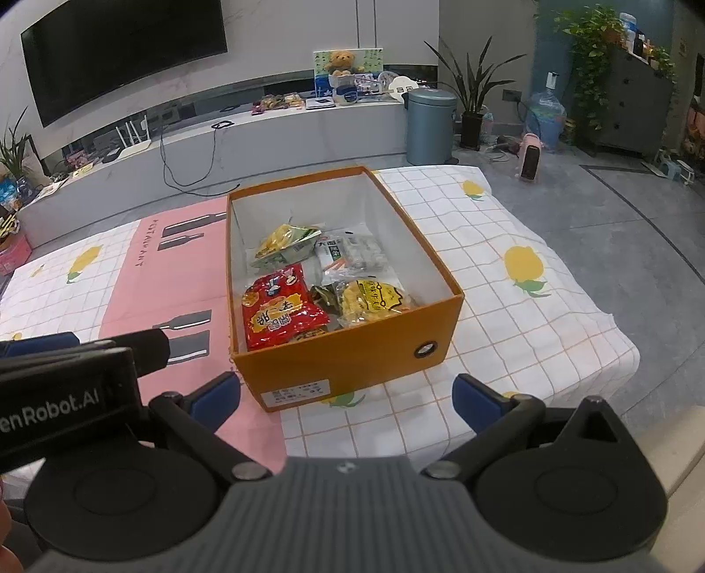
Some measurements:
Which one is more distant from the lens: the surface at 543,431 or the open orange box located at 353,362? Format: JSON
Answer: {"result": "open orange box located at 353,362"}
How far is the surface at 517,87 from where the picture was taken in millimeters? Format: JSON
Answer: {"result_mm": 1681}
Give a pixel on a red packet, and its distance along the optical axis in millimeters. Format: JSON
Answer: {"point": [278, 313], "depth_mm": 347}
